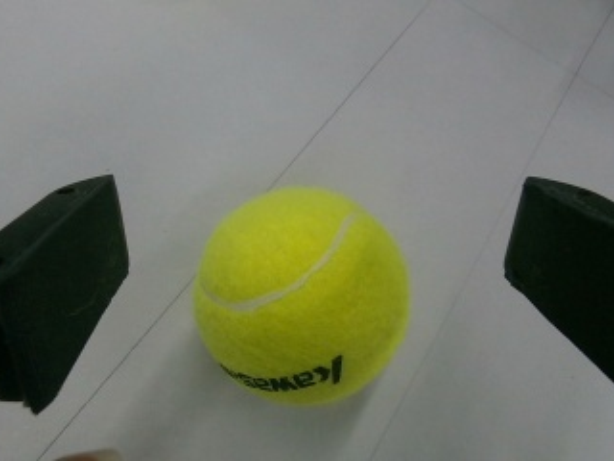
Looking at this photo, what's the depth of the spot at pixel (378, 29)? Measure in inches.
Approximately 8.9 inches.
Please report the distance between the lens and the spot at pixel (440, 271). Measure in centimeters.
The depth is 18.0 centimeters.
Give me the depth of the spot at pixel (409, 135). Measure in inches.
It's 8.0 inches away.
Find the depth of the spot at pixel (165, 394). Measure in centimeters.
Looks like 14.2 centimeters.
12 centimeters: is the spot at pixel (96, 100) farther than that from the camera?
Yep.
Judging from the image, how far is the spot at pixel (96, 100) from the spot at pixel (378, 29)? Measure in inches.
Around 5.9 inches.
